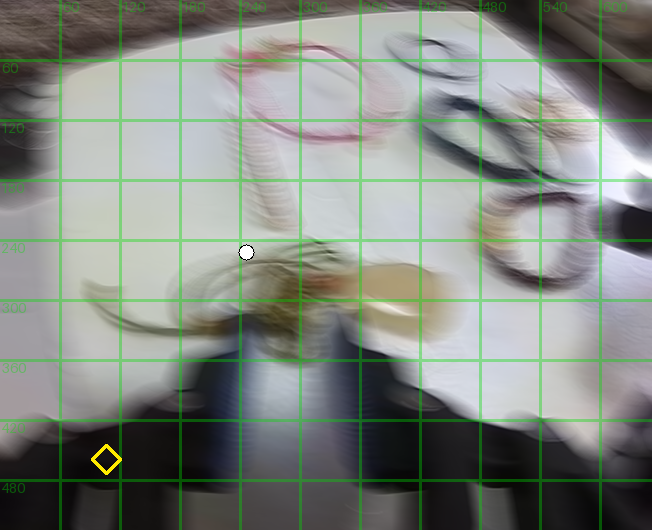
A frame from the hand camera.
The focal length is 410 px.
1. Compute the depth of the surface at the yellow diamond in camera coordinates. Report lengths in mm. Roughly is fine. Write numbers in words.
Sixty-three millimetres.
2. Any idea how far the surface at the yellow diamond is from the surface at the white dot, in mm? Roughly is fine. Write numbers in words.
Ninety-three millimetres.
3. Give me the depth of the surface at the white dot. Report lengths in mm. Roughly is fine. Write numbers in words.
One hundred forty-six millimetres.
